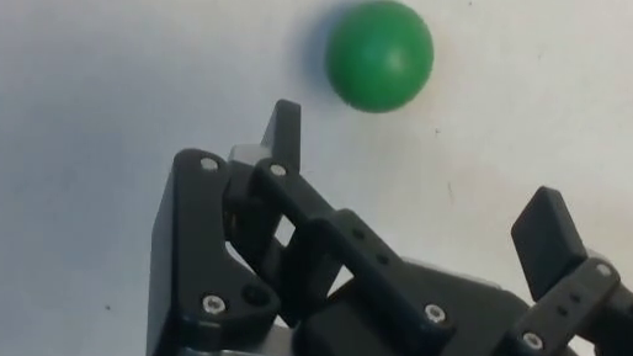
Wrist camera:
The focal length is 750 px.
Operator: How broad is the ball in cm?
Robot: 4.2
